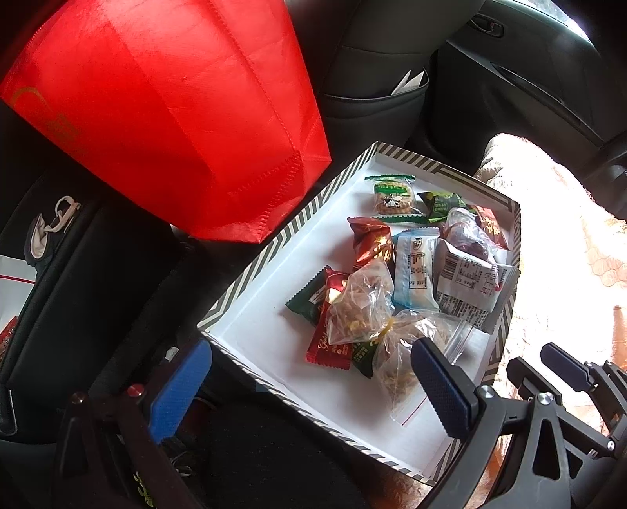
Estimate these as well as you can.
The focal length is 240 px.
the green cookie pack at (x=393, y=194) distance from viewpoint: 0.252 metres
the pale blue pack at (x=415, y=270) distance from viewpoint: 0.193 metres
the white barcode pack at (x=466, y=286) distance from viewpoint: 0.165 metres
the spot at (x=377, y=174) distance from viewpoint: 0.306 metres
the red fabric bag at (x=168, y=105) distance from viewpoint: 0.088 metres
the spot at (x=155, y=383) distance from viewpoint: 0.064 metres
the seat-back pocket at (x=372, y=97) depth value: 0.257 metres
